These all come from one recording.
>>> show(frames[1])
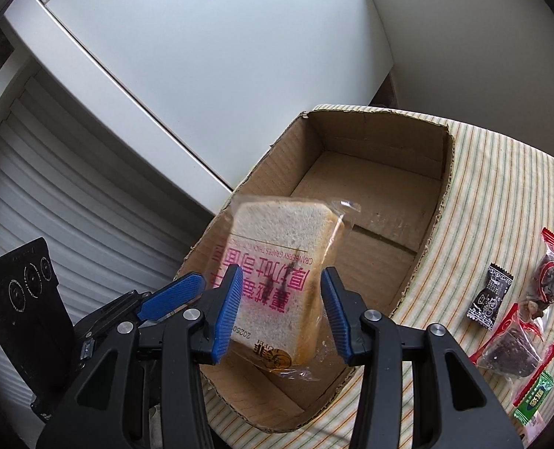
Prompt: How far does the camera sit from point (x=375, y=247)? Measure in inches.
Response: 7.2 inches

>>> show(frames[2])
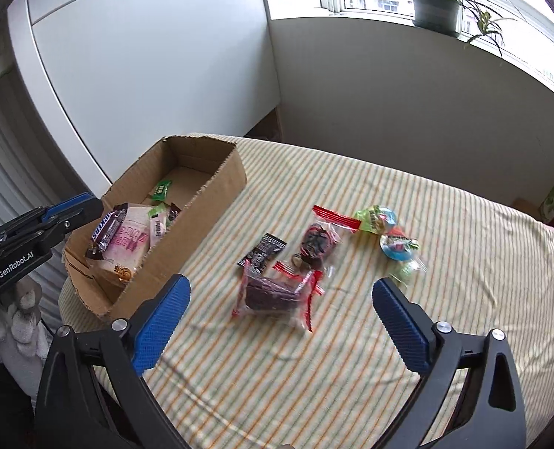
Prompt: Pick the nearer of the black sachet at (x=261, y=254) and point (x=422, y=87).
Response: the black sachet at (x=261, y=254)

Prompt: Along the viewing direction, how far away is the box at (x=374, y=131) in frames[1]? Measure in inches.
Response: 7.7 inches

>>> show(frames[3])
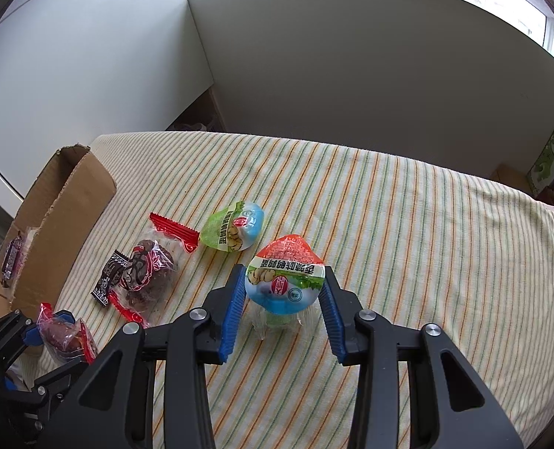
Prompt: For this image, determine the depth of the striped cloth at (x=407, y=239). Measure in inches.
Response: 5.6 inches

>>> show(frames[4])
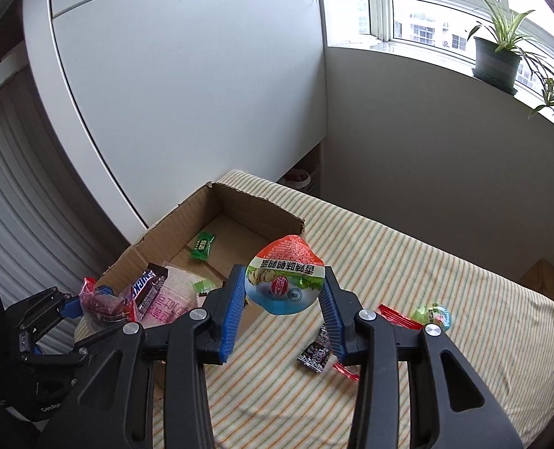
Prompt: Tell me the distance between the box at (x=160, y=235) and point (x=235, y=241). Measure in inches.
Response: 4.1 inches

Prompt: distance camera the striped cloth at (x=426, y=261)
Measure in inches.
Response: 9.9 inches

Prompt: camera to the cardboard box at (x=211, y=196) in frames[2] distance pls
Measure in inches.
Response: 9.7 inches

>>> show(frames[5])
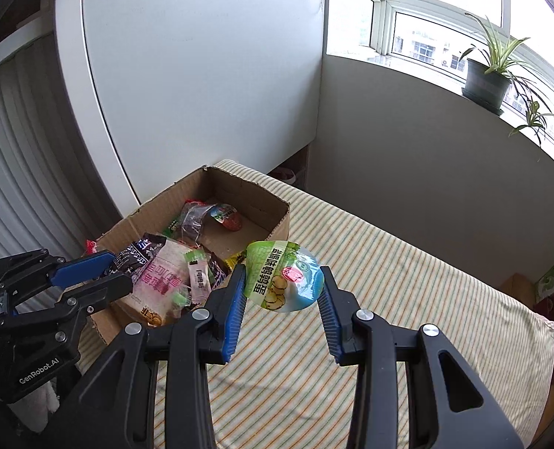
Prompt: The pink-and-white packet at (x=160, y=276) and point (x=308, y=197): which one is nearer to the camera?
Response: the pink-and-white packet at (x=160, y=276)

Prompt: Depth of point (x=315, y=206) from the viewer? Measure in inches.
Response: 14.2 inches

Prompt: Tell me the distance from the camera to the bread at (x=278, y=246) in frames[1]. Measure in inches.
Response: 5.4 inches

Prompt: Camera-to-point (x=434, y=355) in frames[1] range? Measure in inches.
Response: 2.1 inches

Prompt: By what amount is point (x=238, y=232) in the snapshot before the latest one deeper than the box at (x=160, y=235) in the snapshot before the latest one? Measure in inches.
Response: 1.8 inches

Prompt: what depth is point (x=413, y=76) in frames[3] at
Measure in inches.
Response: 15.1 inches

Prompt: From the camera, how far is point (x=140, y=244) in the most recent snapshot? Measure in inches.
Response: 9.2 inches

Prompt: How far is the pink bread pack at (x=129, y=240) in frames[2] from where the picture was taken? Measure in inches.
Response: 8.8 inches

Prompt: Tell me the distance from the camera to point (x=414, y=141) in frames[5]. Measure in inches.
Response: 21.6 inches

